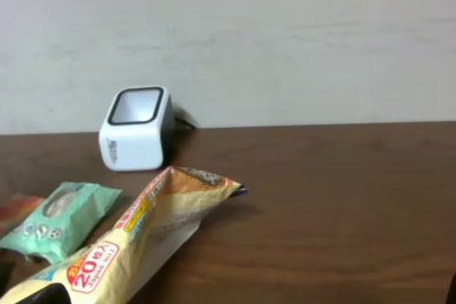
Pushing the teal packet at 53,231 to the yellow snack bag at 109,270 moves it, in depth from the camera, closer
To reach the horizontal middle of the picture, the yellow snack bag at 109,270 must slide right.
